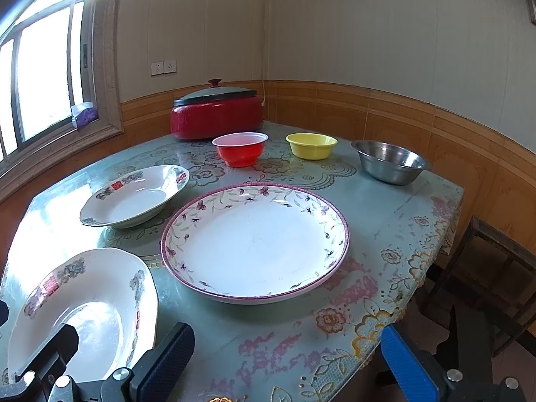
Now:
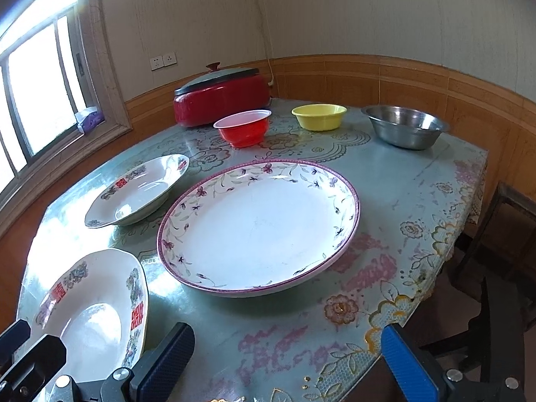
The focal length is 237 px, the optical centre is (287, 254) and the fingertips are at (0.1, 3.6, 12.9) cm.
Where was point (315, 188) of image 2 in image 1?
[307, 214]
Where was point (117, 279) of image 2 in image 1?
[118, 279]
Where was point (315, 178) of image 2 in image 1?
[308, 204]
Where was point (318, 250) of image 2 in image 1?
[311, 269]
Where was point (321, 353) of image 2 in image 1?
[314, 357]
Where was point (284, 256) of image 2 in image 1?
[280, 272]
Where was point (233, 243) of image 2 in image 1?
[232, 257]
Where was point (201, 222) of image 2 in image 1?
[201, 234]
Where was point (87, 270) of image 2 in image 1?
[84, 266]
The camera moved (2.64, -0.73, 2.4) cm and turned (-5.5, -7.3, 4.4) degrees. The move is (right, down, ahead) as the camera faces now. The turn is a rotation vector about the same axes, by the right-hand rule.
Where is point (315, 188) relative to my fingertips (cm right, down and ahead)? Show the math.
In image 1: (307, 214)
Lens distortion: small
Without the rotation = (307, 214) rotated by (5.5, 7.3, -4.4) degrees = (334, 186)
Shift in x = 334 − 315 = 19 px
Pixels from centre = 334 − 287 = 47 px
Depth = (focal length × move right − pixels from centre × move ahead) / shift = (237 × 2.64 − 47 × 2.4) / 19 = (625.68 − 112.8) / 19 = 512.88 / 19 = 27.0 cm
Right of the camera ≈ 3.3 cm
Down from the camera ≈ -7.8 cm
Offset = (right, down, depth) − fingertips = (3.3, -7.8, 27.0) − (0.1, 3.6, 12.9) = (3.2, -11.4, 14.1) cm
Between the fingers? no
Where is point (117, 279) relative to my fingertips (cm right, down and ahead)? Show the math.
In image 1: (118, 279)
Lens distortion: too large to triangulate
Estimated depth ≈ 18.9 cm
Right of the camera ≈ -16.7 cm
Down from the camera ≈ 2.4 cm
Offset = (right, down, depth) − fingertips = (-16.7, 2.4, 18.9) − (0.1, 3.6, 12.9) = (-16.8, -1.2, 6.0) cm
Between the fingers? no
